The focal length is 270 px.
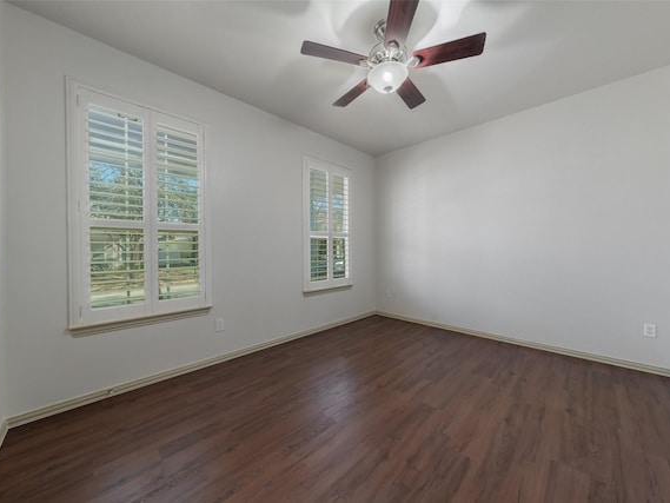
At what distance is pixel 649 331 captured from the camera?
2.39 m

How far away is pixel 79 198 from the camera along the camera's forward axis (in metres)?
2.12

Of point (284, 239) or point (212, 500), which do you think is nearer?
point (212, 500)

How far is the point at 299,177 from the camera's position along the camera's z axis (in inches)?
142

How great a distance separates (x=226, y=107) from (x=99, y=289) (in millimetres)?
2058

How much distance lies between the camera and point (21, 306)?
6.34 feet

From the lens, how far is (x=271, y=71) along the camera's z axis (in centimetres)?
249

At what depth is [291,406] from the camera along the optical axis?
80.4 inches

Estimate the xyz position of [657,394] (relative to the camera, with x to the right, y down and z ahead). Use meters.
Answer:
(2.58, 1.13, 2.04)

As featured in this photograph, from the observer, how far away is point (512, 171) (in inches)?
126

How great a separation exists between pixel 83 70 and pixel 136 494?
111 inches

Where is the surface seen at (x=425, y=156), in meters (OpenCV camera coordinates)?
(1.39, -1.44, 4.03)

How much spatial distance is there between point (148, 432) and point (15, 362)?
1.02 metres

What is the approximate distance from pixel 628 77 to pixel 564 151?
2.43ft

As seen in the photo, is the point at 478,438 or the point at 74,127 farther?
the point at 74,127

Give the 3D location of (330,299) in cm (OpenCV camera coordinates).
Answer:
(-5, 71, 401)

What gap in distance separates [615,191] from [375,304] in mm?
3383

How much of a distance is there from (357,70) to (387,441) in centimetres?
287

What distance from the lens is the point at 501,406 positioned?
77.0 inches

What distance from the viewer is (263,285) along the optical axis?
3.23 meters

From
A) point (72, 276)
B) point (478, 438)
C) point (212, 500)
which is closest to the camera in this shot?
point (212, 500)

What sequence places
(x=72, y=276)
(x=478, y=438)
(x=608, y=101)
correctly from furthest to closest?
(x=608, y=101) > (x=72, y=276) > (x=478, y=438)

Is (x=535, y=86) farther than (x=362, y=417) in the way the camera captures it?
Yes
